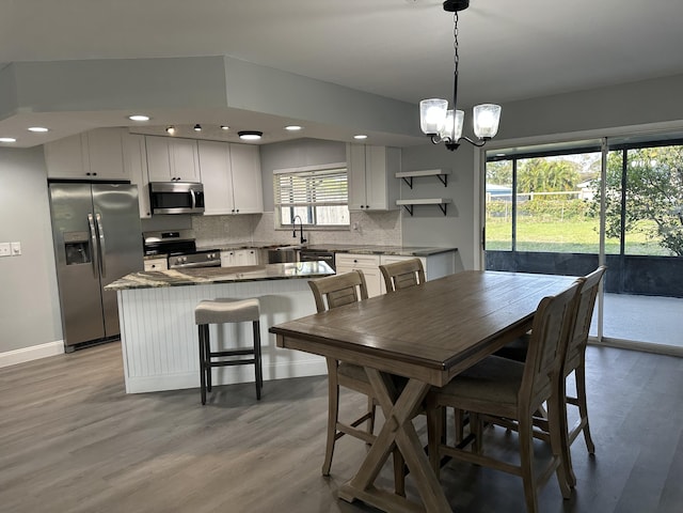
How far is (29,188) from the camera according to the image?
179 inches

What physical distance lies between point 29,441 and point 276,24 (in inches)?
115

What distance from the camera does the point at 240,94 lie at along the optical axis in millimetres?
3213

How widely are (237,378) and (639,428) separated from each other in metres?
2.80

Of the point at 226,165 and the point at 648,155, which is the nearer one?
the point at 648,155

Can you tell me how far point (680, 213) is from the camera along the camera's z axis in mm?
4180

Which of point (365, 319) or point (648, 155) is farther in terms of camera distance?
point (648, 155)

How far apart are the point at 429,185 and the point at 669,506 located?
3932 mm

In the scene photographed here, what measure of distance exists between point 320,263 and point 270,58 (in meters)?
1.76

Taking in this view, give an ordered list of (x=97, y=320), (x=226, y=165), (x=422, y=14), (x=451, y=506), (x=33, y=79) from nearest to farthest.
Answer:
(x=451, y=506)
(x=422, y=14)
(x=33, y=79)
(x=97, y=320)
(x=226, y=165)

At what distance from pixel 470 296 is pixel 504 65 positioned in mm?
1914

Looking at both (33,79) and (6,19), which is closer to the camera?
(6,19)

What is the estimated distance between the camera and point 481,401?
1994 millimetres

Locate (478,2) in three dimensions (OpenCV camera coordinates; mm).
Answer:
(707, -1307, 2428)

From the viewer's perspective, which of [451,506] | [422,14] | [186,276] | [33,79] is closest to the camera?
[451,506]

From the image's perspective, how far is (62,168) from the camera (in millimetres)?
4676

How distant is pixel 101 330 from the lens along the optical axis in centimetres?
499

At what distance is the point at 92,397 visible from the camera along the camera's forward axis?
3.60m

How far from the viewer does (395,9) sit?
8.13 ft

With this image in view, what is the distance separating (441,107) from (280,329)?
57.1 inches

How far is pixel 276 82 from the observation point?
346 cm

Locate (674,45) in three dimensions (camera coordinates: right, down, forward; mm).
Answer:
(2260, -1428, 3189)

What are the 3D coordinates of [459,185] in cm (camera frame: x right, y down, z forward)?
(131, -79, 524)
